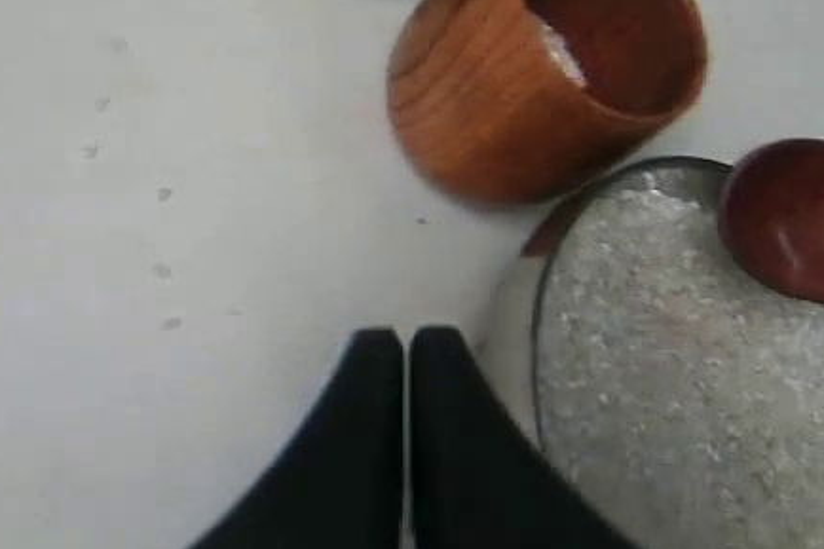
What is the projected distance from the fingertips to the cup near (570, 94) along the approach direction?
around 4.7 in
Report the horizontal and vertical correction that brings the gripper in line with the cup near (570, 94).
right: 1.6 in; up: 0.2 in
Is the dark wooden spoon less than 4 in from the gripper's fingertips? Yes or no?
no
